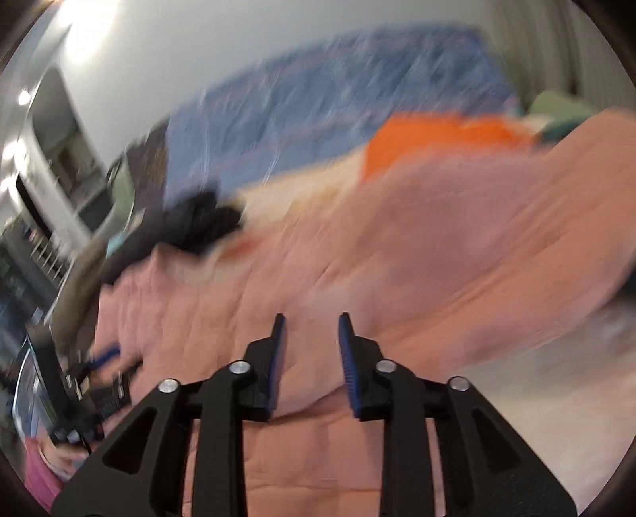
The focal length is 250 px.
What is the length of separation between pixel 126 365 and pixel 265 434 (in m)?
0.208

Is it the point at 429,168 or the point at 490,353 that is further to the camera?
the point at 429,168

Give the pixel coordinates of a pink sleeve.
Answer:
[40,477]

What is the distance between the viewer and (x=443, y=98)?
65.5cm

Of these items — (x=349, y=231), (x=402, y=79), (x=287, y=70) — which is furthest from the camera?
(x=287, y=70)

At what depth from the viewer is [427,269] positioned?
143mm

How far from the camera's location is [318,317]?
0.181 meters

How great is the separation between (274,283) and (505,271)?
192 millimetres

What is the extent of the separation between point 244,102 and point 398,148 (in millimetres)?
860

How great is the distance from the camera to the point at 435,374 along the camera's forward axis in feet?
0.343

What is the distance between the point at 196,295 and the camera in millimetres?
262

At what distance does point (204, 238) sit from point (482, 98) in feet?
3.314

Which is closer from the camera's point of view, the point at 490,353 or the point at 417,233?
the point at 490,353

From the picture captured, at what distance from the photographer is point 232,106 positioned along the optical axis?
33.43 inches

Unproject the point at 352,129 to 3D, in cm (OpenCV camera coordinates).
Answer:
(12.6, -43.2, 73.1)

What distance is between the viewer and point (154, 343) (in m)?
0.220

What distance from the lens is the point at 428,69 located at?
64.1 centimetres

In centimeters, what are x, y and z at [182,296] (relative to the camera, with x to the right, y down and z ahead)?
(-16.4, 4.7, 26.9)
